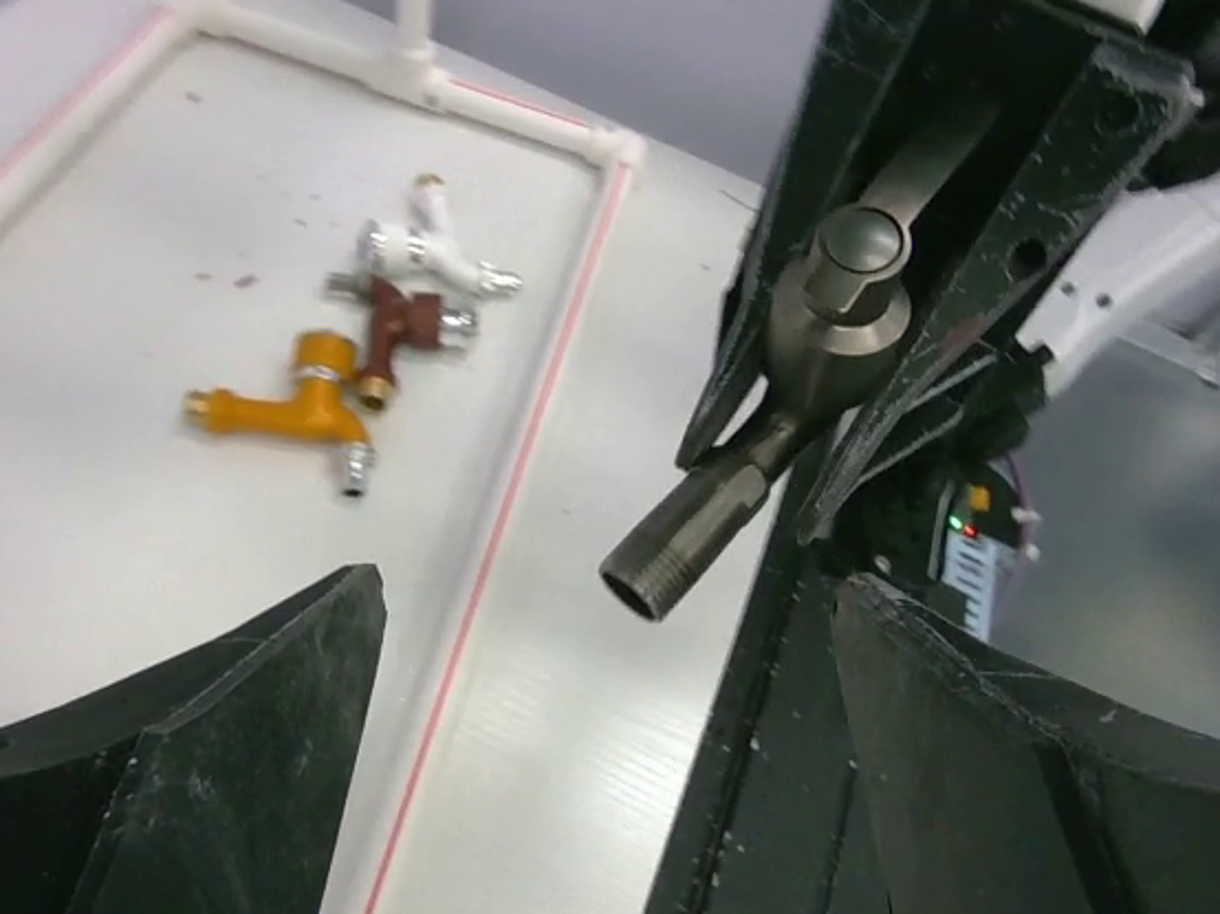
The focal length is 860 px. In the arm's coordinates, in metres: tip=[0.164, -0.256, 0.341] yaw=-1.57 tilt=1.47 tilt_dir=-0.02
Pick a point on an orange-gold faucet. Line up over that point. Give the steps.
Orange-gold faucet: at (324, 362)
Where the gripper would land: (479, 898)
Gap right in the picture ≈ -0.120 m
Gap up in the picture ≈ 0.287 m
Picture right, in the arm's axes = (cos(yaw), sin(yaw)) = (cos(-1.57), sin(-1.57)) = (0.001, -1.000)
Picture up, in the arm's axes = (-sin(yaw), cos(yaw)) = (1.000, 0.001)
Move = gap right × picture right + gap up × picture up = -0.120 × (0.001, -1.000) + 0.287 × (1.000, 0.001) = (0.287, 0.120) m
Target = tip + move = (0.164, -0.256) + (0.287, 0.120) = (0.451, -0.136) m
Length of the move = √(0.287² + 0.120²) = 0.311 m
Lined up before the move (within 0.02 m)? 0.311 ≥ 0.02, so no
